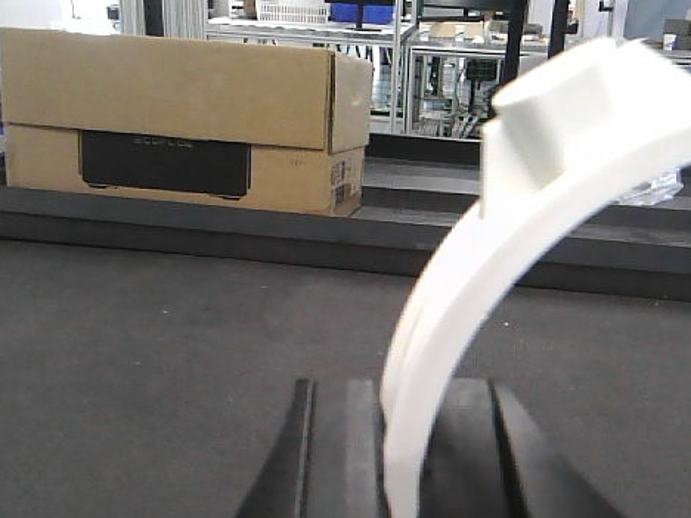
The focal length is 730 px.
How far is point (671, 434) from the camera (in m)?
0.659
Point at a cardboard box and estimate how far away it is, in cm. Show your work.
Pixel: (241, 126)
Opposite edges: (1, 109), (368, 134)
Apparent size = √((368 − 1)² + (134 − 109)²) = 368 px
Real size ≈ 49.5 cm
Depth = focal length × real size / apparent size = 730 × 49.5 / 368 = 98.2 cm
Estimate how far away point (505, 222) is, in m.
0.092
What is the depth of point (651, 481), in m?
0.598
